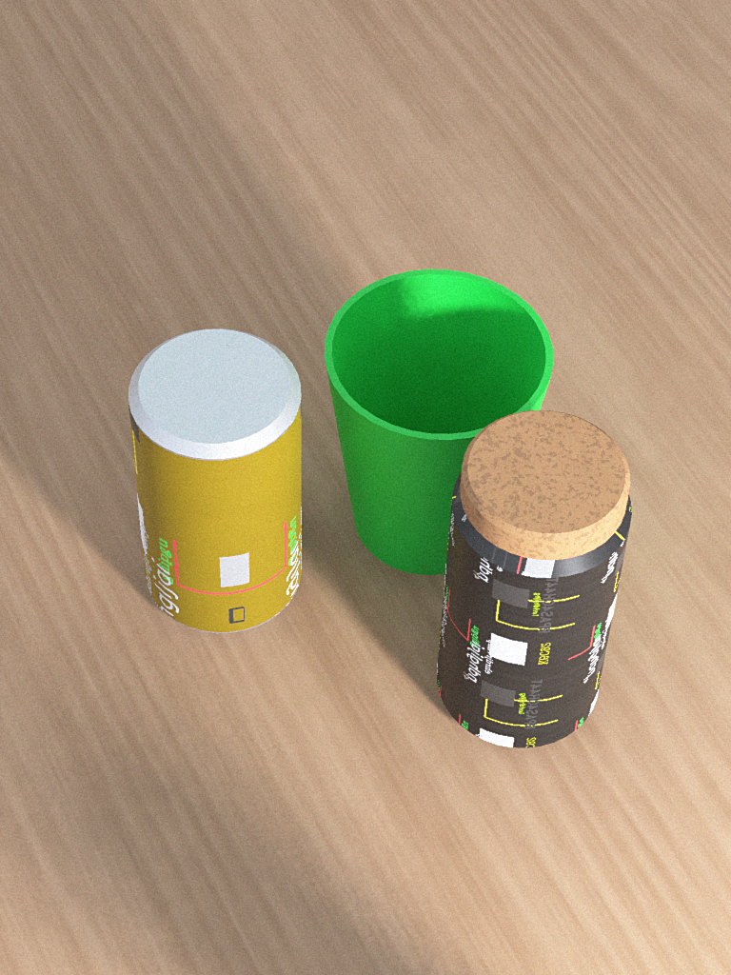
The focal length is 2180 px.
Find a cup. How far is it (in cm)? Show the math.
Pixel: (427, 383)
Edges: (352, 509), (485, 278)
Size in pixels = √((485 − 352)² + (509 − 278)²) = 267 px
Real size ≈ 11.3 cm
Depth = focal length × real size / size in pixels = 2180 × 11.3 / 267 = 92.3 cm
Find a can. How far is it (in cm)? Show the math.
Pixel: (218, 478)
Edges: (136, 480), (301, 480)
Size in pixels = 301 − 136 = 165 px
Real size ≈ 6.5 cm
Depth = focal length × real size / size in pixels = 2180 × 6.5 / 165 = 85.9 cm
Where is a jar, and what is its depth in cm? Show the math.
Pixel: (532, 576)
Edges: (446, 564), (616, 593)
Size in pixels = √((616 − 446)² + (593 − 564)²) = 172 px
Real size ≈ 6.4 cm
Depth = focal length × real size / size in pixels = 2180 × 6.4 / 172 = 81.1 cm
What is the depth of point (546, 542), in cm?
76.7
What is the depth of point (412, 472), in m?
0.86
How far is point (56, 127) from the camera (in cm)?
109.7
